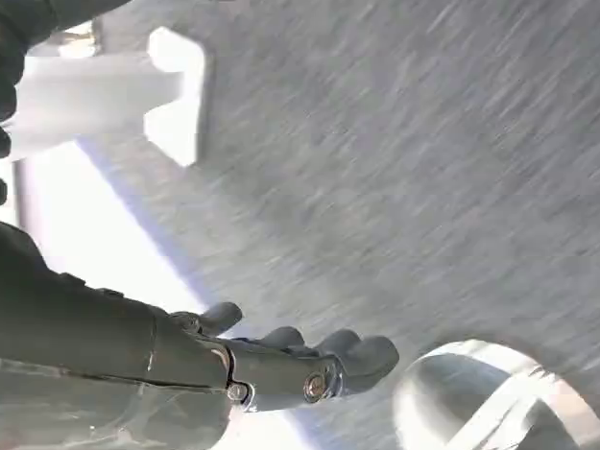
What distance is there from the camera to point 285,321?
975 mm

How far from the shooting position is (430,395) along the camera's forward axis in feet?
2.411

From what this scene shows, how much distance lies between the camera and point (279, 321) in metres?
0.989

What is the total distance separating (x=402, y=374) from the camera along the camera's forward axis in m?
0.781
